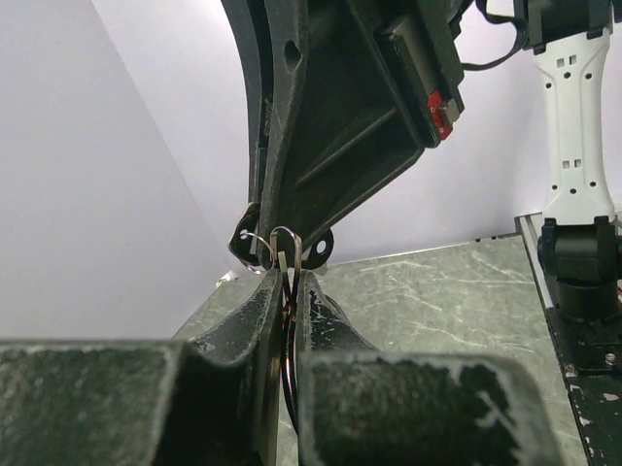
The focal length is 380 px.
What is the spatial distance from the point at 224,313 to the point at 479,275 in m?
0.53

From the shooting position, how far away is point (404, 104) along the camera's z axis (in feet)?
0.47

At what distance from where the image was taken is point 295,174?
0.14 m

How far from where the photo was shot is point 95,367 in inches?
1.31

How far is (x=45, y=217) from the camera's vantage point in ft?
2.13

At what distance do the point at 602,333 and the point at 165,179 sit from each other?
862 millimetres

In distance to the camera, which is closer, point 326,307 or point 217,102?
point 326,307

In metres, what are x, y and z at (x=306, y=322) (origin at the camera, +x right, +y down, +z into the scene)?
(-0.001, 0.021, 0.091)

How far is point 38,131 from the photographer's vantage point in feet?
2.16

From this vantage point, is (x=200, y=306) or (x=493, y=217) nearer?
(x=493, y=217)

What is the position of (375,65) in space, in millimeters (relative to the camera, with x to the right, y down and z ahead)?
(23, -59, 131)

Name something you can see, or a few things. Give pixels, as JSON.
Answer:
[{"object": "keyring", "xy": [255, 239]}]

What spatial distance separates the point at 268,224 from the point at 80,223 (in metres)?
0.70

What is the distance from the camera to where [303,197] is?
0.15 metres

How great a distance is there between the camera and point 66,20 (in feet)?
2.40

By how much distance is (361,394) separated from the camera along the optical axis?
0.03 meters

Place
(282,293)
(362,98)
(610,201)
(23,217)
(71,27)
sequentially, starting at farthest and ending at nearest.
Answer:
(71,27) → (23,217) → (610,201) → (362,98) → (282,293)

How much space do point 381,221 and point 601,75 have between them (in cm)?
49.8
